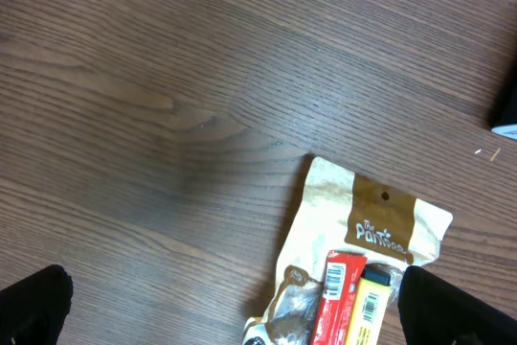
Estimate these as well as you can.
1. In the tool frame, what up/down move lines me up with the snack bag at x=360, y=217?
Down: 3.0 in
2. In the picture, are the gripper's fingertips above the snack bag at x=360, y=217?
No
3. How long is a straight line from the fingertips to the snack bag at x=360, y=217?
Roughly 7.9 in
